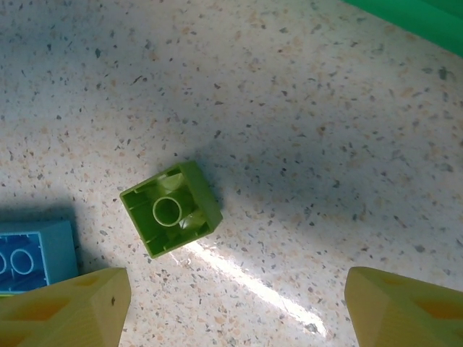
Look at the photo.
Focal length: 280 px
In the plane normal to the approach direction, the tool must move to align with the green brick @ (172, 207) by 0.029 metres to the left and 0.002 metres up.
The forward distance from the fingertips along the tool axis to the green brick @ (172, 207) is 0.041 metres.
